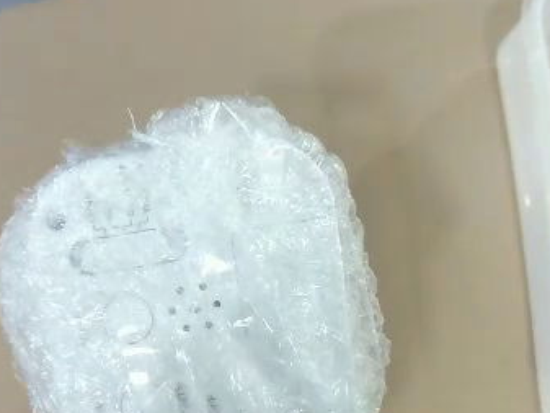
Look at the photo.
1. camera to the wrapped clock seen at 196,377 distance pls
I'd say 11.9 cm.
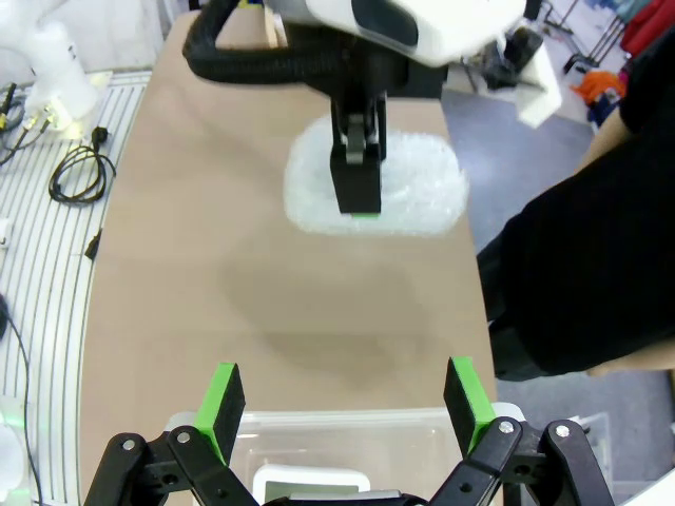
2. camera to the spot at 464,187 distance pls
I'd say 31.3 cm.
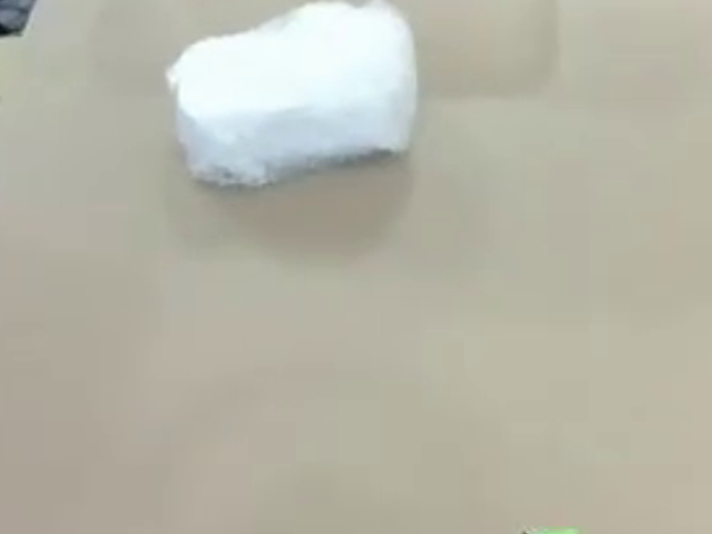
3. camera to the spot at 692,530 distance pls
I'd say 46.0 cm.
